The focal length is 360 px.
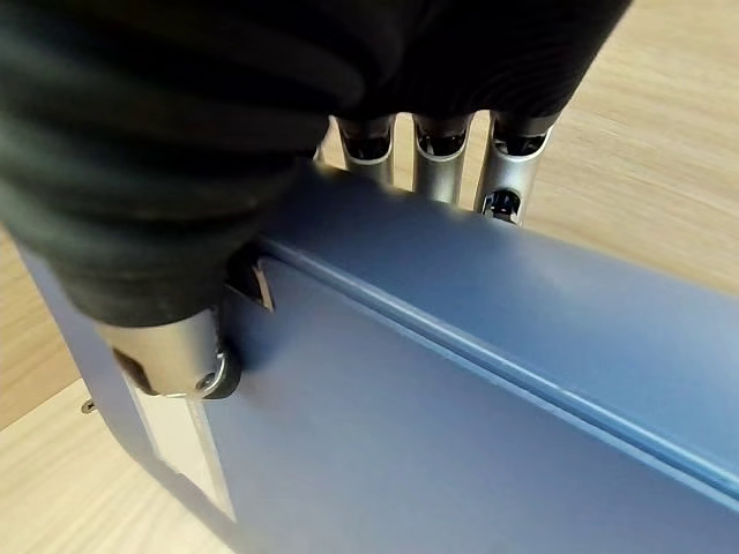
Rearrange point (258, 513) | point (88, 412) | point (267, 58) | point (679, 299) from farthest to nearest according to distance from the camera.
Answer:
point (88, 412), point (258, 513), point (679, 299), point (267, 58)

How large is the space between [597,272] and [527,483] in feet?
0.16

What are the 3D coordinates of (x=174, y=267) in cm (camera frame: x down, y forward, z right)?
(-0.5, 6.4, -3.1)

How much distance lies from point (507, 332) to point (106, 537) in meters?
0.30

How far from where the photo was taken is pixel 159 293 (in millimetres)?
69

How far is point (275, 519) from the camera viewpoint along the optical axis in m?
0.14

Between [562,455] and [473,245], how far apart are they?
46mm

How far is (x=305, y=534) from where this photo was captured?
0.14 metres

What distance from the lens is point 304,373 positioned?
0.315 feet

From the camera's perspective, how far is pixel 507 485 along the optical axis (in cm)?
7.9

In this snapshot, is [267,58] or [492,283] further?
[492,283]

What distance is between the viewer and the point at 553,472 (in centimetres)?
7.2

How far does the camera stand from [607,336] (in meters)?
0.07

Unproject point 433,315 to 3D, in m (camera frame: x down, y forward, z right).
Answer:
(0.004, 0.071, 0.016)

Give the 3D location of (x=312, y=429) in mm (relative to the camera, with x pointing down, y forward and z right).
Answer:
(39, 104, -11)

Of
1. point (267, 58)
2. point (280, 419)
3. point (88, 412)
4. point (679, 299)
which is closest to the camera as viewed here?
point (267, 58)

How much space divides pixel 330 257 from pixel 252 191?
2.3 cm

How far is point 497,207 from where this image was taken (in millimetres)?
124

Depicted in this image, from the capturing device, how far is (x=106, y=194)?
0.173ft

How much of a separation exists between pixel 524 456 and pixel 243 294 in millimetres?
75

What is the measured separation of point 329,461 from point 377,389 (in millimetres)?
36

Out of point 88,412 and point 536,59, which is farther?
point 88,412
